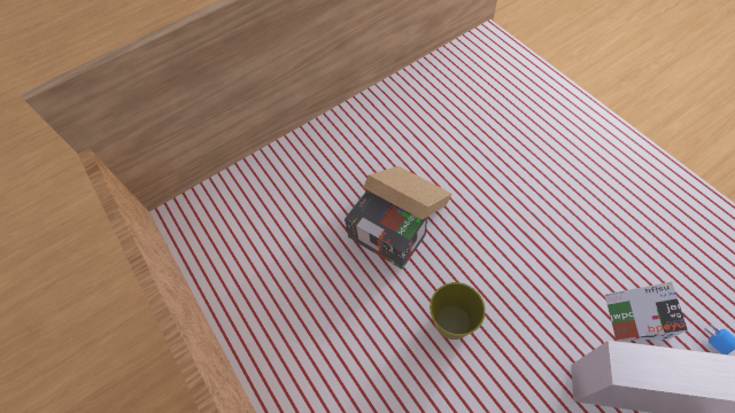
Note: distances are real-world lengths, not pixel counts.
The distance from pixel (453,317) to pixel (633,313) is 308 mm.
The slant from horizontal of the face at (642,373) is 0 degrees.
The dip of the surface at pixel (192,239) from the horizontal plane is 0 degrees.
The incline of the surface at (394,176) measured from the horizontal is 44 degrees.
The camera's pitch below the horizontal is 60 degrees.
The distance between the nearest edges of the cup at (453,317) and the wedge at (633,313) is 242 mm.
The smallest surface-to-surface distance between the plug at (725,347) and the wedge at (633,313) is 53 mm.
